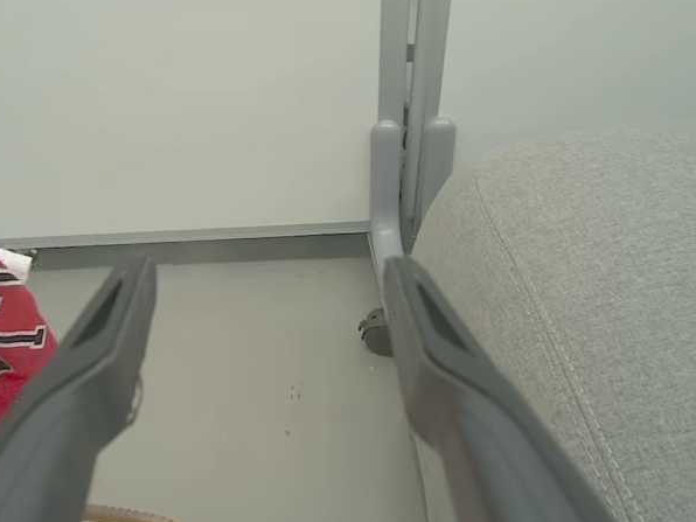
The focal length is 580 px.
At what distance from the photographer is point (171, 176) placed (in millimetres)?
778

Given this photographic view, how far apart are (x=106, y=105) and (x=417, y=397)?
2.392 feet

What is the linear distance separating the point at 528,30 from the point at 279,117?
0.314 metres

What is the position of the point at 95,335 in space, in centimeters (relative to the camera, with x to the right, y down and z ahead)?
(-4.1, 1.2, 8.8)

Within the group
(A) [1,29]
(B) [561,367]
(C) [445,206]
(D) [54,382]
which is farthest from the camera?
(A) [1,29]

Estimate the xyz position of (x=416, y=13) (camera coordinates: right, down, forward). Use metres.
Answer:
(0.081, -0.295, 0.686)

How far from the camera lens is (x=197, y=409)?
2.224ft

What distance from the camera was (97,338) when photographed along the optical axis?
0.087 meters

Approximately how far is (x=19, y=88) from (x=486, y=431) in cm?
78.5

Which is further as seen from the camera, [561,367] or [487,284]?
[487,284]

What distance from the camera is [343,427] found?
26.18 inches

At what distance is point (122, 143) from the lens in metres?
0.739

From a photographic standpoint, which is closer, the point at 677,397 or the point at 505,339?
the point at 677,397

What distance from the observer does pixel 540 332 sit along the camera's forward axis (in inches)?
13.36

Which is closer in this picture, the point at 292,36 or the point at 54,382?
the point at 54,382

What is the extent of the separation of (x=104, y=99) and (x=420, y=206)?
45.2cm

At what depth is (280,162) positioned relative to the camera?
78.2 centimetres

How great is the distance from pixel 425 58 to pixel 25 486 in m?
0.718

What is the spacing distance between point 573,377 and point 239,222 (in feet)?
1.967

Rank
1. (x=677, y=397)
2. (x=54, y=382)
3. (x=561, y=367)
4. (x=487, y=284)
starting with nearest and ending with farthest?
(x=54, y=382)
(x=677, y=397)
(x=561, y=367)
(x=487, y=284)

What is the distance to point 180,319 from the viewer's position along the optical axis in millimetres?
794

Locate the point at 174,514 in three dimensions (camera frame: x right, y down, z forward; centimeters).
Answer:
(-17.5, 25.8, 57.6)

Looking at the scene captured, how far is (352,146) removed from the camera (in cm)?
77.7
